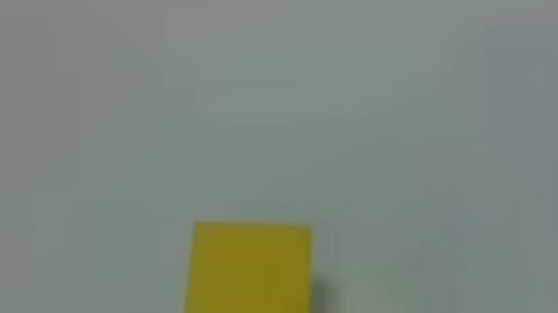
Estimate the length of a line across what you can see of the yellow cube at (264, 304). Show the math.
Real size: about 3.8 cm
Endpoints: (188, 302), (309, 306)
Size in pixels = sqrt((309 - 188)^2 + (306 - 302)^2) = 121 px
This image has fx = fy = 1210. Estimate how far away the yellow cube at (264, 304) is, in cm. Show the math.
Depth = focal length * real size / size in pixels = 1210 * 3.8 / 121 = 38.0 cm
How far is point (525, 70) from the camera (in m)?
0.504
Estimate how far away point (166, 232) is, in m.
0.447
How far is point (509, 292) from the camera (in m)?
0.433
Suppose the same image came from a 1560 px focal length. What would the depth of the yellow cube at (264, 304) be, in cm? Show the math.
Depth = focal length * real size / size in pixels = 1560 * 3.8 / 121 = 49.0 cm
